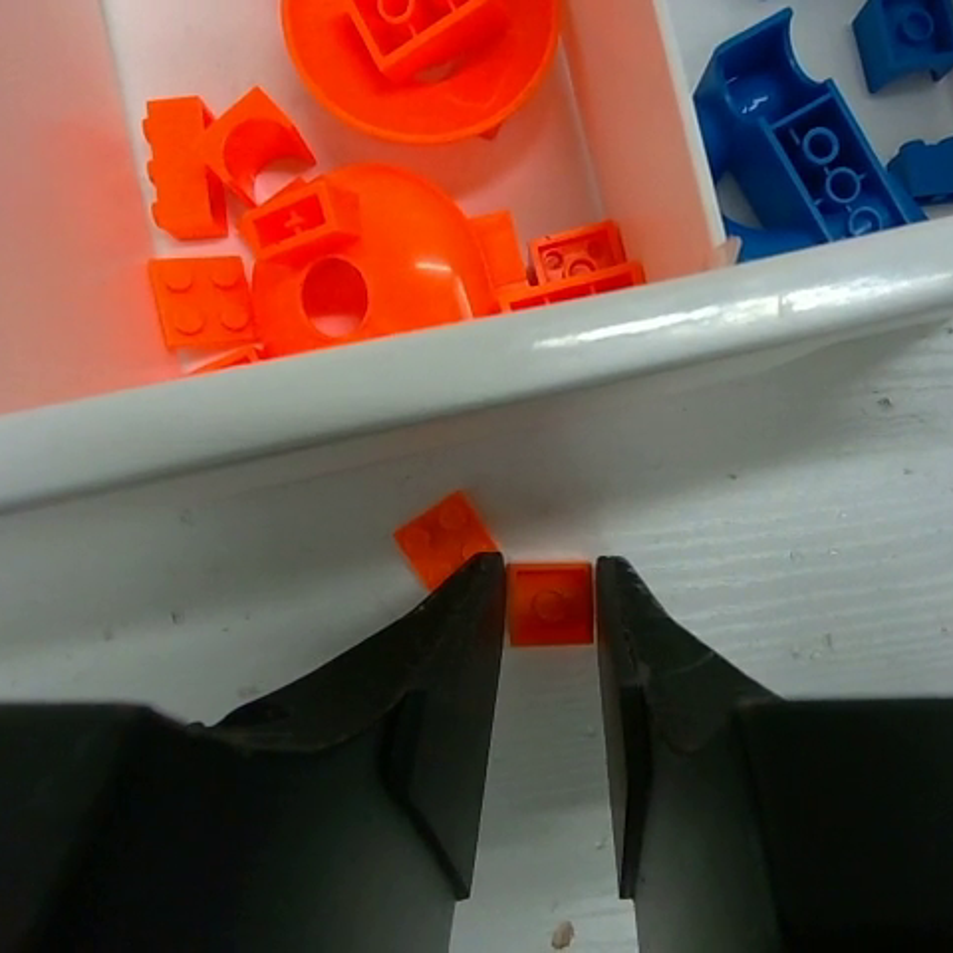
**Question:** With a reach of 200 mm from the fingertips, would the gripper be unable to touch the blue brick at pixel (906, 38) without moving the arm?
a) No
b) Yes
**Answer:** a

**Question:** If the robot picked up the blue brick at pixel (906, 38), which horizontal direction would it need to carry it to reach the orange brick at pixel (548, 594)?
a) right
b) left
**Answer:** b

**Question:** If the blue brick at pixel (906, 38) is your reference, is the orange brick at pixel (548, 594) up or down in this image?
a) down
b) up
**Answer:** a

